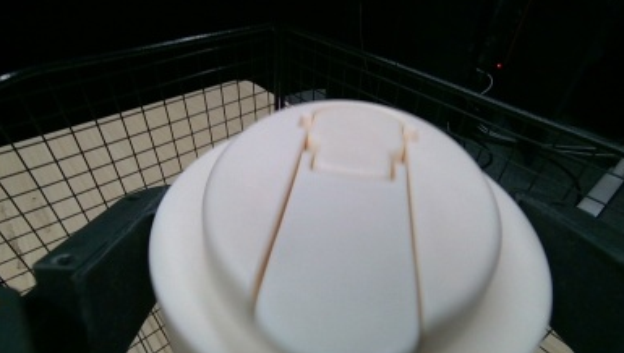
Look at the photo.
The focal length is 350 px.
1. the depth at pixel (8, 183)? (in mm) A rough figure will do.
339mm
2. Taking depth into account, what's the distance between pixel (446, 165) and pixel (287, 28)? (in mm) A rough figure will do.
183mm
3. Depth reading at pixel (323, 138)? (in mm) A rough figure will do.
80mm
